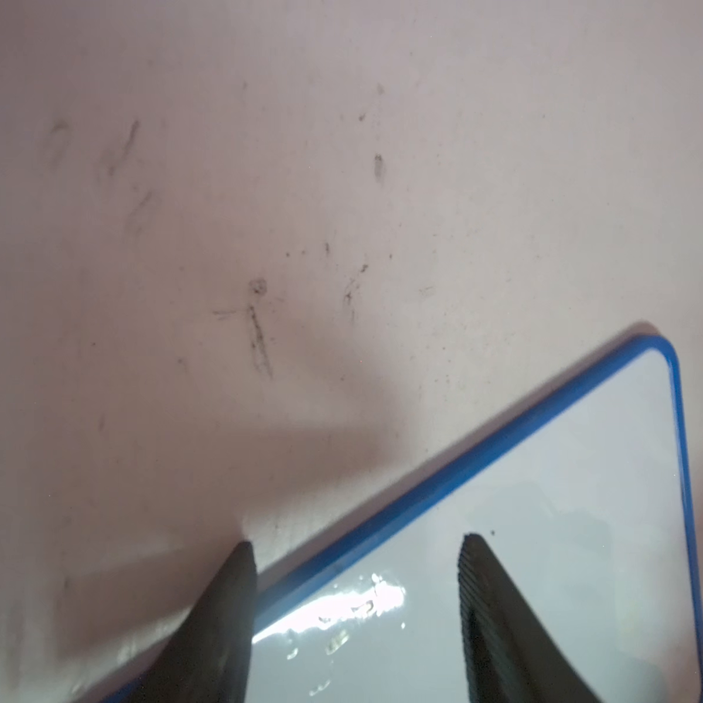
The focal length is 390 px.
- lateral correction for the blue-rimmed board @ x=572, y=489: Right
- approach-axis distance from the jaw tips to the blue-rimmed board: 4.9cm
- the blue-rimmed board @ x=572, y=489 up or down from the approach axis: Down
